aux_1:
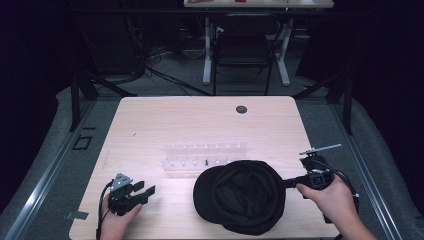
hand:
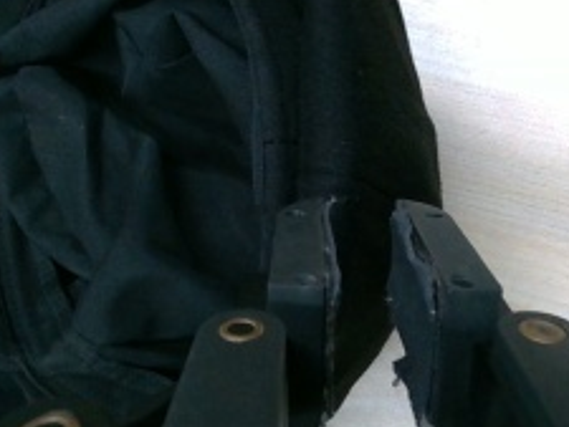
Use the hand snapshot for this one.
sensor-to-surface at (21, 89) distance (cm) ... 24.8
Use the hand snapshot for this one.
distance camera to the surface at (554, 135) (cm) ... 21.9
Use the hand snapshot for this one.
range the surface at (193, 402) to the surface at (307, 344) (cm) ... 2.3
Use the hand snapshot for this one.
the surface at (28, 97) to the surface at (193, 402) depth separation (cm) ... 18.6
